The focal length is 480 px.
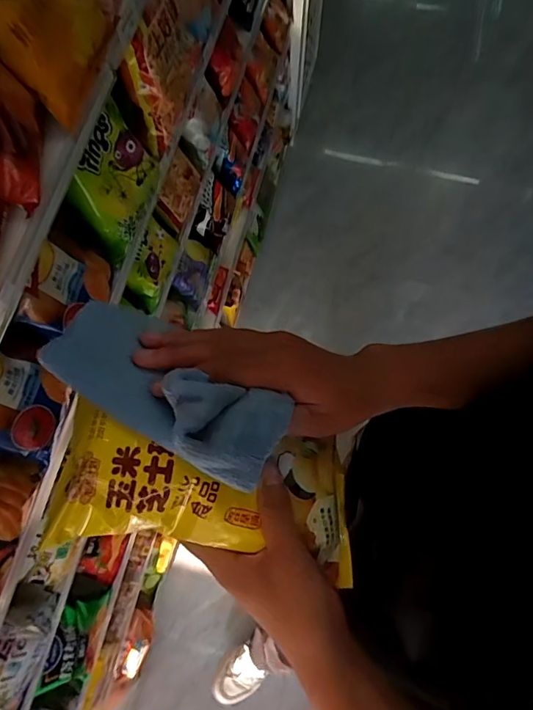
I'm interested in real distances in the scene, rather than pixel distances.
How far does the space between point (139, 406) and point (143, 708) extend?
1.385m

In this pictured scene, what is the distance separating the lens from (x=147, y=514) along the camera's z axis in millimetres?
298

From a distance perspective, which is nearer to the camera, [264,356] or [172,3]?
[264,356]

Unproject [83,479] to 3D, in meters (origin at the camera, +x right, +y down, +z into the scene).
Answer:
(-0.109, 0.074, 0.285)

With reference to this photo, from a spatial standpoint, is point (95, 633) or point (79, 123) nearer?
point (79, 123)

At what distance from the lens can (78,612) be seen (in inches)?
32.52

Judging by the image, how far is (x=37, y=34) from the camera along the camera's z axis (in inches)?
16.69

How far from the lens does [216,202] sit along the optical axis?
1.068 m

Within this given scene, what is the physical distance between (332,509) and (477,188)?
8.266ft

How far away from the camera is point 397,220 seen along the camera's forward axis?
5.750 ft

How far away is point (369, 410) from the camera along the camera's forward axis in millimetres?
354

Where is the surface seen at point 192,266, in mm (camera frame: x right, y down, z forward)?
(-166, -199, 1069)

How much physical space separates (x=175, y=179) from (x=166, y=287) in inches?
7.80

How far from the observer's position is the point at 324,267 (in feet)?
5.520

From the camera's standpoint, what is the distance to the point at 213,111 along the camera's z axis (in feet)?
3.119

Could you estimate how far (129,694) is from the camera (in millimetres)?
1292

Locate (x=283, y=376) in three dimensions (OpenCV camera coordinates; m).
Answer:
(0.011, 0.015, 0.328)

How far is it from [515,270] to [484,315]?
219 millimetres

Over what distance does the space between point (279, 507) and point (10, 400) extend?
1.211ft

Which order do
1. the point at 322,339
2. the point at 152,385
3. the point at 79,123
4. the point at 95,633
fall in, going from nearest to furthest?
the point at 152,385, the point at 79,123, the point at 95,633, the point at 322,339

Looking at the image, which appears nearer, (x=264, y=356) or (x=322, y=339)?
(x=264, y=356)

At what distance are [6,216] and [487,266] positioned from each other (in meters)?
1.667

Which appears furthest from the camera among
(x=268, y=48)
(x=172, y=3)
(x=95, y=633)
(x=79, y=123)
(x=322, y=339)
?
(x=322, y=339)
